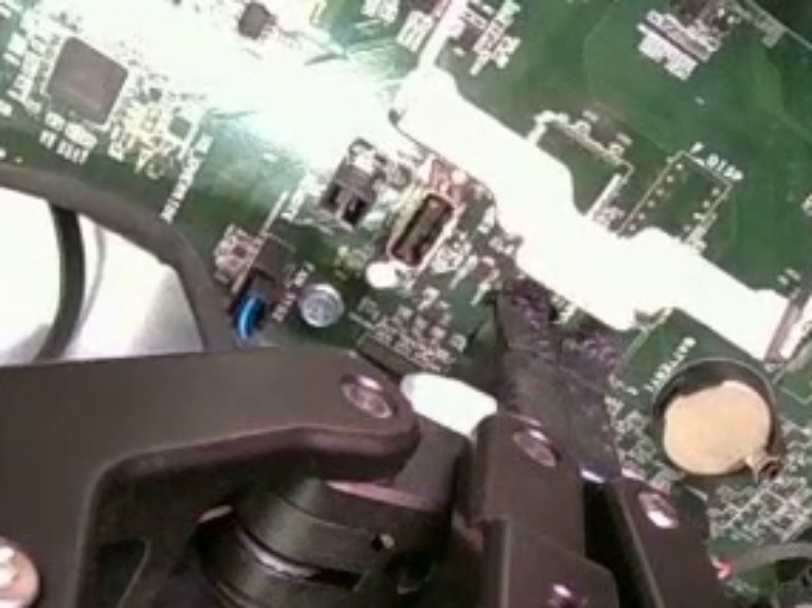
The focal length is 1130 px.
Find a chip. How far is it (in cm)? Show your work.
Location: (89, 78)
Edge pixels: (54, 66), (117, 98)
Apparent span = sqrt((117 - 54)^2 + (98 - 66)^2) = 71 px
Actual span: about 1.1 cm
Distance = focal length * actual span / apparent span = 1130 * 1.1 / 71 = 17.5 cm
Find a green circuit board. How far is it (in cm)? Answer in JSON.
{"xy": [203, 21], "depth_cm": 17.7}
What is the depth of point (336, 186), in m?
0.187
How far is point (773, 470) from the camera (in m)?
0.209
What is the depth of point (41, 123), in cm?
18.8
